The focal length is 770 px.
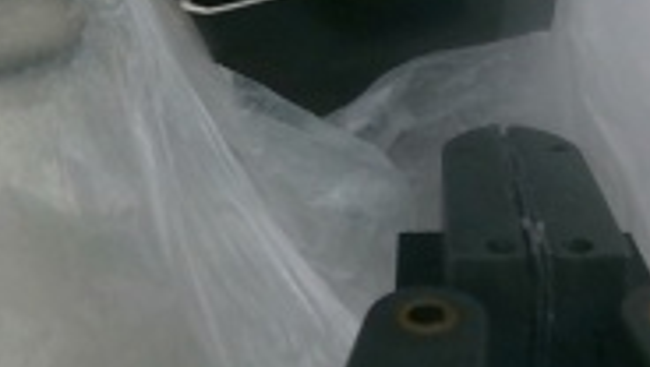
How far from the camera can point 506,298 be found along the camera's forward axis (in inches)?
3.13

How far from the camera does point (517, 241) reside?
0.082m

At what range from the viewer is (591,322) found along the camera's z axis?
78 mm

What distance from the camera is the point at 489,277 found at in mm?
80

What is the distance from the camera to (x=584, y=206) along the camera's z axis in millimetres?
87

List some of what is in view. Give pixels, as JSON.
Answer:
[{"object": "film", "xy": [273, 199]}]

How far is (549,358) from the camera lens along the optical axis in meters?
0.079
